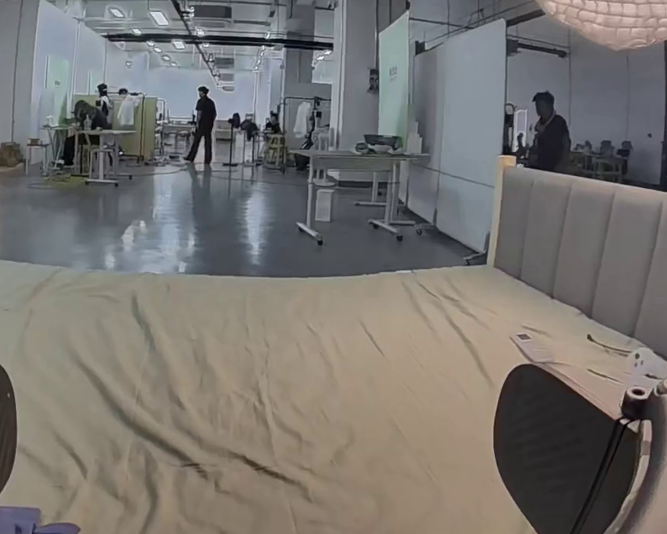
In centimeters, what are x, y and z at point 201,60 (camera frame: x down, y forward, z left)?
(-376.0, 699.7, 241.0)

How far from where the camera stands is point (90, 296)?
0.983m

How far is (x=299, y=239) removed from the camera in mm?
3636

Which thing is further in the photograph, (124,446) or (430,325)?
(430,325)

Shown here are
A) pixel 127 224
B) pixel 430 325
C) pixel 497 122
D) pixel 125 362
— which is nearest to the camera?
pixel 125 362

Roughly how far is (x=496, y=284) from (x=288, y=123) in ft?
22.875

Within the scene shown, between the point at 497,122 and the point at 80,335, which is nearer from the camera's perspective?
the point at 80,335

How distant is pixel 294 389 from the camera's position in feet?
2.493

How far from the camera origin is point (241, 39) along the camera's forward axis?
705.3cm

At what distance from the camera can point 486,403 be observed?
2.445 feet

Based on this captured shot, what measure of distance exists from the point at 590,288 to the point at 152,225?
347.7 cm

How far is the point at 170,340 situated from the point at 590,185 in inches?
43.40

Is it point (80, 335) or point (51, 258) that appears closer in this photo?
point (80, 335)

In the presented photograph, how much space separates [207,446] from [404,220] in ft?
12.851

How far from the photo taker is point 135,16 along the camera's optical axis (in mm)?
6520

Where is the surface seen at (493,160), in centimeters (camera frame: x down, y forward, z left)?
(-72.1, 299.7, -119.3)

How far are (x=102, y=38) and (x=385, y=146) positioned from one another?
6.291 meters

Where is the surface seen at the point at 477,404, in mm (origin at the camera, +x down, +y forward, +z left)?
(254, 744, -259)

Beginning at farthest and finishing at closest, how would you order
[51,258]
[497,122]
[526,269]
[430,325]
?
[497,122] > [51,258] > [526,269] > [430,325]

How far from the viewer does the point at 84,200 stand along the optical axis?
13.802ft

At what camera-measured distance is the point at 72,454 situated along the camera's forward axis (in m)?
0.496

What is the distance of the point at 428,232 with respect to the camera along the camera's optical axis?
13.455 feet

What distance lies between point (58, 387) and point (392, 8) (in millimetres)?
6852
